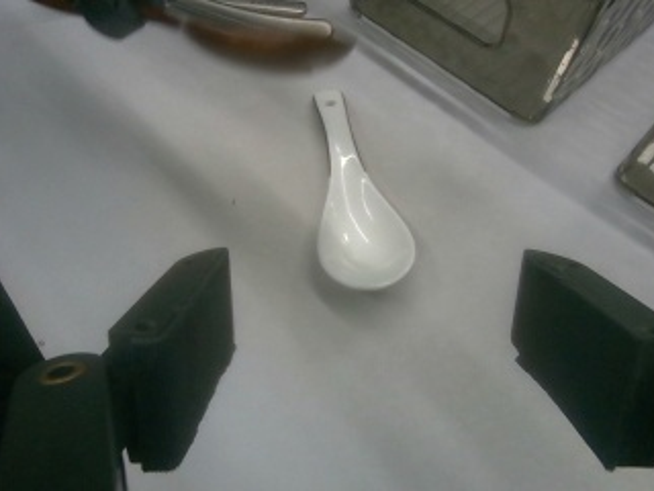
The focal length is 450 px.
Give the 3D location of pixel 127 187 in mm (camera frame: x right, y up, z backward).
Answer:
(-107, 31, -239)

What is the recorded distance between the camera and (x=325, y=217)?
0.688 ft

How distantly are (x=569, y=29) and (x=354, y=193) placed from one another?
0.386 ft

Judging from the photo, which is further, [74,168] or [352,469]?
[74,168]

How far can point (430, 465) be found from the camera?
171mm

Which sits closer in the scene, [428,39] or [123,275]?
[123,275]

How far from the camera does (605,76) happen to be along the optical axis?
258 millimetres

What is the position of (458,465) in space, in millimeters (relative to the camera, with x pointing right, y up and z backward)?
(51, -85, -171)

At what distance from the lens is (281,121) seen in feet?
0.835

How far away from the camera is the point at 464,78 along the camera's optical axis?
0.254m

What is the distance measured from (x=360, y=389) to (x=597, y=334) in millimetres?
125

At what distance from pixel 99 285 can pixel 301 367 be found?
106 mm

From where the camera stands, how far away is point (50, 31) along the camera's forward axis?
301mm

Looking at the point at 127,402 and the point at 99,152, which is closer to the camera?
the point at 127,402

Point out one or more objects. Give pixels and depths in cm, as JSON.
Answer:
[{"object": "white spoon", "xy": [358, 219], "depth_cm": 20.7}]

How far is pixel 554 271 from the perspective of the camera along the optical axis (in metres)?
0.086

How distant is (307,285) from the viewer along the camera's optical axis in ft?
0.683

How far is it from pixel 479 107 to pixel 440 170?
0.167 feet
